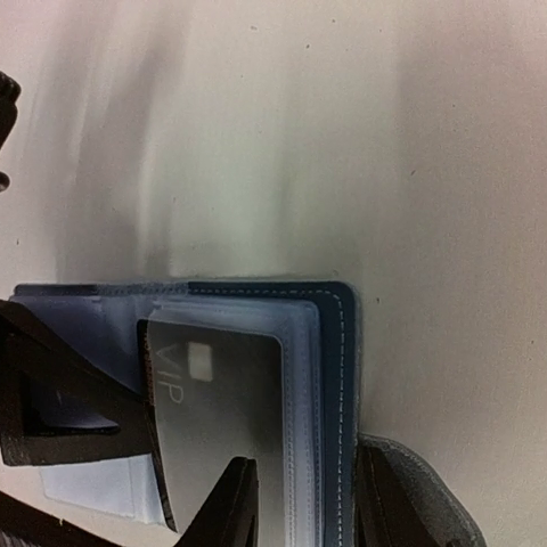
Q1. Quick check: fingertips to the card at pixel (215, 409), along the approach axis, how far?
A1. It's 0.8 in.

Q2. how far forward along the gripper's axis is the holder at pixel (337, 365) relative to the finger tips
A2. 0.6 in along the approach axis.

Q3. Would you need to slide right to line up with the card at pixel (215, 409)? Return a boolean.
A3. false

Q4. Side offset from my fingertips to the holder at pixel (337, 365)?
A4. Just about 0.4 in right.

